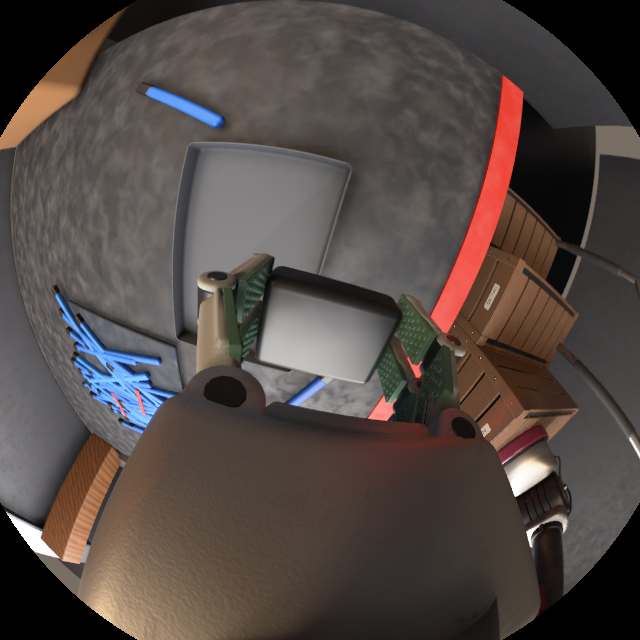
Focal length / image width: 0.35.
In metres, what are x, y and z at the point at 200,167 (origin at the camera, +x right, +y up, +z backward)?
(-0.170, 0.217, -0.231)

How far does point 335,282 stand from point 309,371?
0.06 meters

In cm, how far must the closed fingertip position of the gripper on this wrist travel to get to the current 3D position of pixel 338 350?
1.9

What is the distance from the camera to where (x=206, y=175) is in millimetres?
238

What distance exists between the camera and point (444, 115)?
182mm

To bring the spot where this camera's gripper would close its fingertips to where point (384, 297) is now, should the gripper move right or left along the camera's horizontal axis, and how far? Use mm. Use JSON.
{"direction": "right", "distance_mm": 33}

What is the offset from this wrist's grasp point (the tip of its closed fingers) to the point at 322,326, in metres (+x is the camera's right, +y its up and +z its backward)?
(-0.004, -0.004, 0.008)

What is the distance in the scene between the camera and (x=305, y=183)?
9.79 inches

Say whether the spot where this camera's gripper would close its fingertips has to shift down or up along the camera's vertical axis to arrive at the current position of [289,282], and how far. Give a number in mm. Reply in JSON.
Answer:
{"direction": "up", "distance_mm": 19}

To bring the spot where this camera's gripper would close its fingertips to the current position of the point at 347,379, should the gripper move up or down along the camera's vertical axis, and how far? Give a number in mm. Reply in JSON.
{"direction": "down", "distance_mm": 39}

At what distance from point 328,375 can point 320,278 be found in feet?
0.20

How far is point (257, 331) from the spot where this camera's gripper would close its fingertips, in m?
0.04

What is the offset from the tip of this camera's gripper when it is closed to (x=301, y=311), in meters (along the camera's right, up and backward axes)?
(-0.015, 0.005, 0.012)

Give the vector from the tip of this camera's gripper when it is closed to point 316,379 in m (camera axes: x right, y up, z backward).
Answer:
(-0.012, -0.108, -0.264)

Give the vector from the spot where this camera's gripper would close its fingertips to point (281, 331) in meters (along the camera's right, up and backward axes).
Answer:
(-0.027, -0.006, 0.006)

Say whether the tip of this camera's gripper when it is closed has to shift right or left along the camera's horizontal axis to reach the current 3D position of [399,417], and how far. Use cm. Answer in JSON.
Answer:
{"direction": "right", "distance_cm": 3.2}

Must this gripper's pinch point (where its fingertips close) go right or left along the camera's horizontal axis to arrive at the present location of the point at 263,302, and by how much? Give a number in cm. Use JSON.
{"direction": "left", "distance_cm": 3.6}

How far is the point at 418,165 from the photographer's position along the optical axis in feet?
0.75

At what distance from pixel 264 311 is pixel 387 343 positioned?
0.240 feet

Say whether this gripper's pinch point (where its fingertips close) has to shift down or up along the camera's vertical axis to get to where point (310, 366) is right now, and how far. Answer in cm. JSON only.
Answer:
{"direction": "down", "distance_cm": 2.9}
